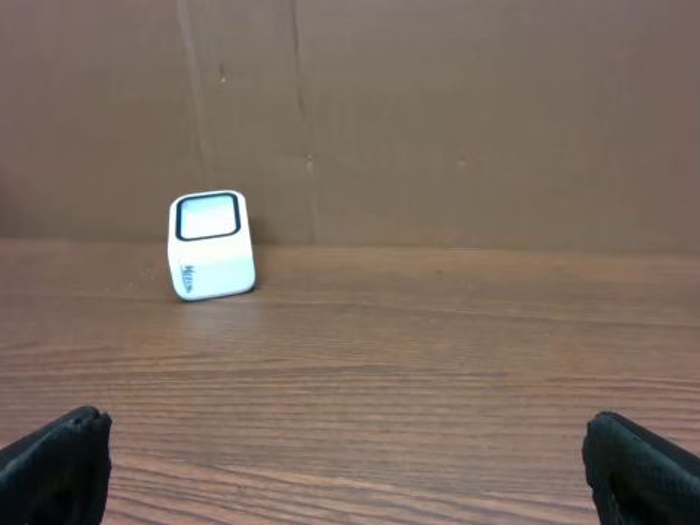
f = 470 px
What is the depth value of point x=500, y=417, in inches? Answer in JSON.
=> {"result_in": 13.6}
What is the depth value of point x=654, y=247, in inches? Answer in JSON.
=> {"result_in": 22.8}
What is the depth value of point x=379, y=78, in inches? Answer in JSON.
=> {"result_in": 21.9}
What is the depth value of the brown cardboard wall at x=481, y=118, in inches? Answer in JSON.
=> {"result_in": 21.8}
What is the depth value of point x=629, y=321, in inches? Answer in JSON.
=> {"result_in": 17.6}
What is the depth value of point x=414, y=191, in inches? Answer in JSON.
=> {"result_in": 23.9}
